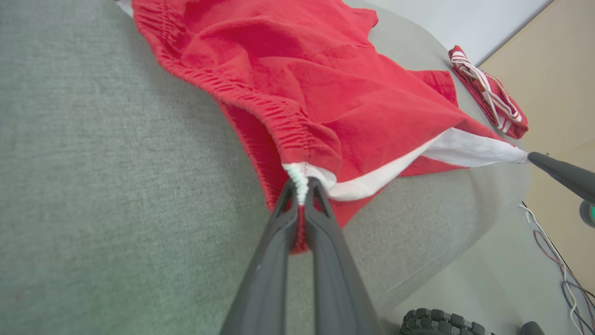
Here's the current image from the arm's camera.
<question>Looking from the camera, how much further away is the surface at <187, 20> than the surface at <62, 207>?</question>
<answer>Approx. 58 mm.</answer>
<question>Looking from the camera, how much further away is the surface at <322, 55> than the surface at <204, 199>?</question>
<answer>Approx. 75 mm.</answer>
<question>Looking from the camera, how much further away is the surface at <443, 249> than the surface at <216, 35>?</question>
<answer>Approx. 39 mm.</answer>
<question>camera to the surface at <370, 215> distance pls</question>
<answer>Approx. 163 mm.</answer>
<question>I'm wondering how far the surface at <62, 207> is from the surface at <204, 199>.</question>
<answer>Approx. 57 mm.</answer>
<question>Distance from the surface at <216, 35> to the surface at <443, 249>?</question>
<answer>Approx. 235 mm.</answer>
